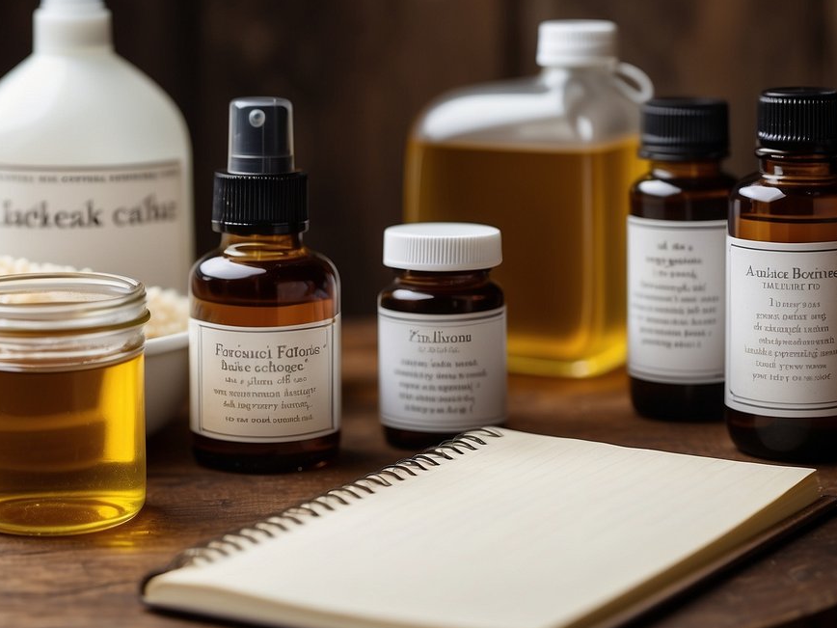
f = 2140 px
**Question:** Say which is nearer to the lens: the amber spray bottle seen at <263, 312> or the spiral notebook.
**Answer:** spiral notebook

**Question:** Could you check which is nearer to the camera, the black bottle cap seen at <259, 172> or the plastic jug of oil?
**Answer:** black bottle cap

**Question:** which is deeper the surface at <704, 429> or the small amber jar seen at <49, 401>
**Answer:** surface at <704, 429>

